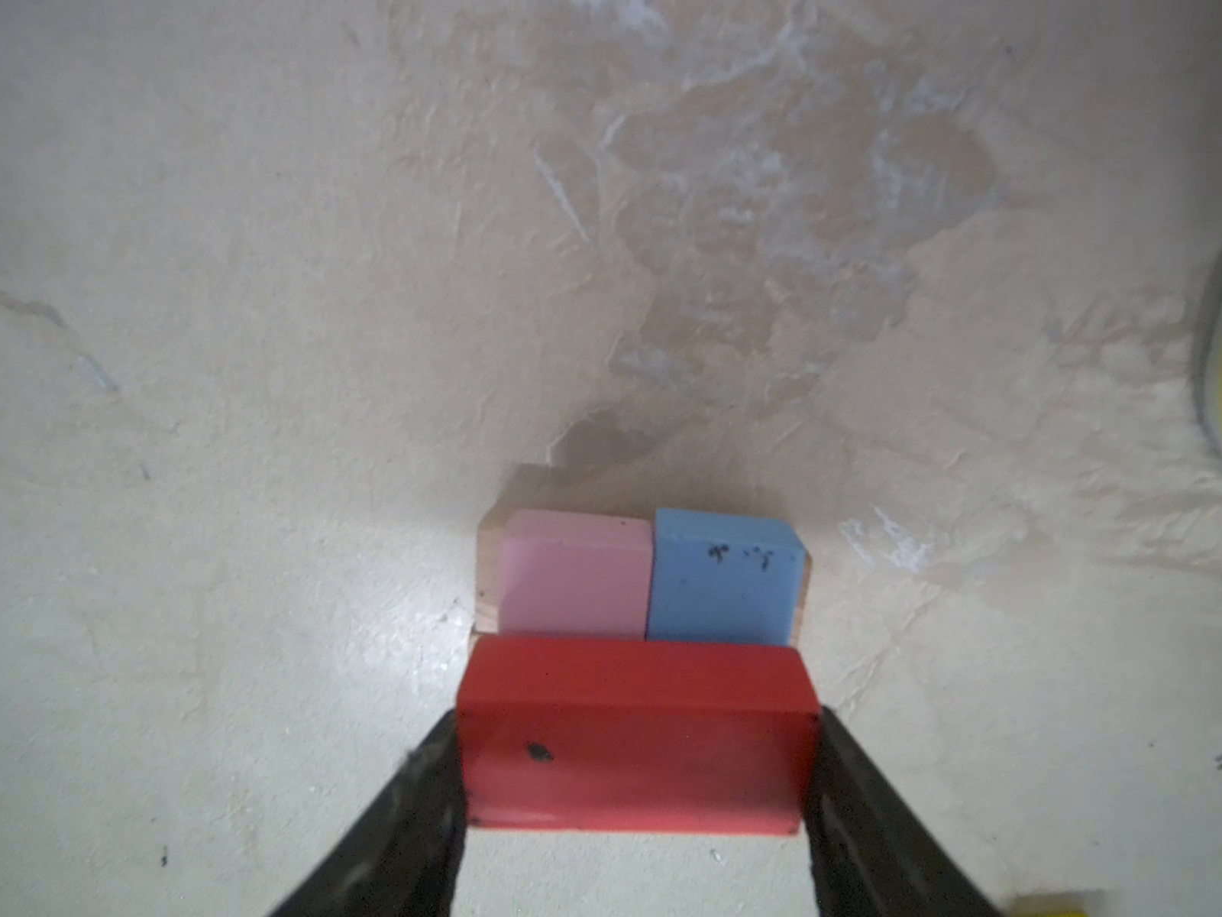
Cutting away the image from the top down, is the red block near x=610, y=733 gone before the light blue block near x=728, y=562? no
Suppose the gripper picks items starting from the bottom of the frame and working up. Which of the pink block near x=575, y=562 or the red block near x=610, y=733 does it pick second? the pink block
